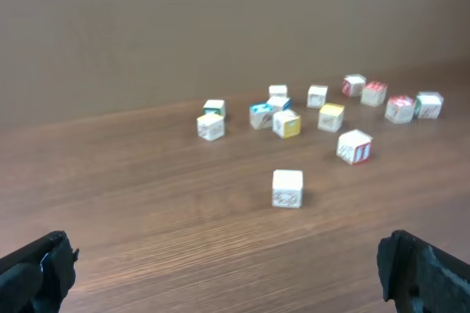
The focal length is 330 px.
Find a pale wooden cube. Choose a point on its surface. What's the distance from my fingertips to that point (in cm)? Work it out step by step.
Where the fingertips would meet: pixel (228, 249), depth ≈ 9.5 cm
Pale wooden cube: pixel (286, 177), depth ≈ 36.1 cm
Forward = object depth - fingertip depth = 36.1 - 9.5 = 26.6 cm
Right of the fingertips ≈ 6.2 cm
Down from the fingertips ≈ 1.5 cm
Total distance = √(forward² + right² + down²) = √(26.6² + 6.2² + 1.5²) = 27.4 cm
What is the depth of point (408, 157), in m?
0.434
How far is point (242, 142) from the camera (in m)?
0.491
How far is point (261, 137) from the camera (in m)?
0.500
